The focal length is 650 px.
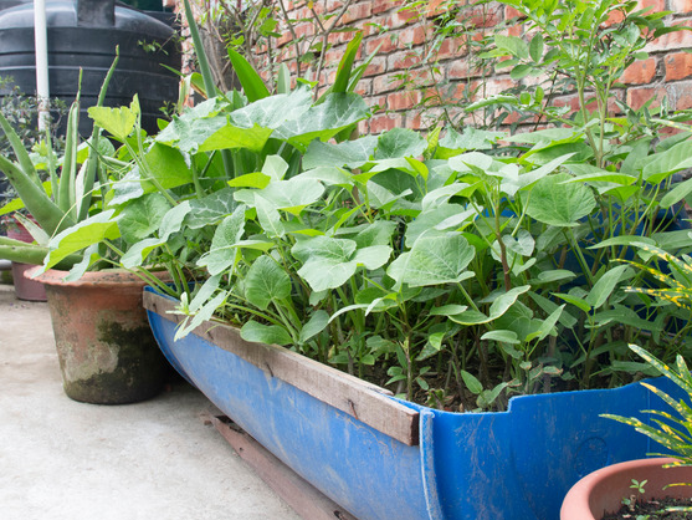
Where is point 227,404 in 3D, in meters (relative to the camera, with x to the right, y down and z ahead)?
(-0.26, 0.32, 1.43)

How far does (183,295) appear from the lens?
112 centimetres

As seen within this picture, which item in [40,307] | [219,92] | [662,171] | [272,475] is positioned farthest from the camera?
[40,307]

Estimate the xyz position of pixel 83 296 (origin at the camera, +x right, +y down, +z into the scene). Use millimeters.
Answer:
(-725, 101, 1774)

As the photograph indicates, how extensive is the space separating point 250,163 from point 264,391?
1.74 feet

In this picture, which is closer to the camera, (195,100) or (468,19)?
(468,19)

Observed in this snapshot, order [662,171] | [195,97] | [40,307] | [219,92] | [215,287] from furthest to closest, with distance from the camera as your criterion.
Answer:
1. [195,97]
2. [40,307]
3. [219,92]
4. [215,287]
5. [662,171]

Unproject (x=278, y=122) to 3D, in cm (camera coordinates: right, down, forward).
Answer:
(-12, -24, 113)

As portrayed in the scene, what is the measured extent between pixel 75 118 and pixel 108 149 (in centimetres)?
21

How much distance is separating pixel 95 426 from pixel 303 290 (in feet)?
2.92

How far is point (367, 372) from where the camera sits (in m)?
1.12

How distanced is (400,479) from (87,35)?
3.67 meters

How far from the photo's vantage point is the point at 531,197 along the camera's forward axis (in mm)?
824

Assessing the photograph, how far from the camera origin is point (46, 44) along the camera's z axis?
3.66 m

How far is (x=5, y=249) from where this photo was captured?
1.87 metres

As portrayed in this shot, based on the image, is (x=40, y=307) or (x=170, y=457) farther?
(x=40, y=307)

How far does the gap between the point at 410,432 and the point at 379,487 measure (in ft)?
0.55

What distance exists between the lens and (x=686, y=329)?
0.89 metres

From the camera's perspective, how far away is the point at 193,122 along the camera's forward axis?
1224 mm

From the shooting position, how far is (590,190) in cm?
82

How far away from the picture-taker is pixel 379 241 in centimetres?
94

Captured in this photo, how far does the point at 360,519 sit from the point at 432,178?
56 cm

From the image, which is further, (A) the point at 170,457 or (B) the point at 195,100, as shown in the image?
(B) the point at 195,100
